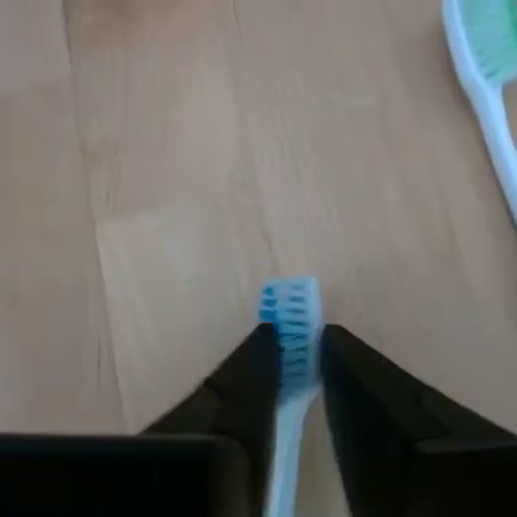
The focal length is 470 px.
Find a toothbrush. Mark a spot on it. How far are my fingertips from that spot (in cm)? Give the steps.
Where the fingertips would meet: at (297, 344), depth ≈ 11.0 cm
Toothbrush: at (289, 302), depth ≈ 11.1 cm
Ahead = object depth - fingertip depth = 11.1 - 11.0 = 0.1 cm
Right of the fingertips ≈ -0.2 cm
Down from the fingertips ≈ -1.0 cm
Distance = sqrt(ahead^2 + right^2 + down^2) = sqrt(0.1^2 + (-0.2)^2 + (-1.0)^2) = 1.0 cm
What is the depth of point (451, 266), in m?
0.116
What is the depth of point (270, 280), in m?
0.120
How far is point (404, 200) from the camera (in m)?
0.120
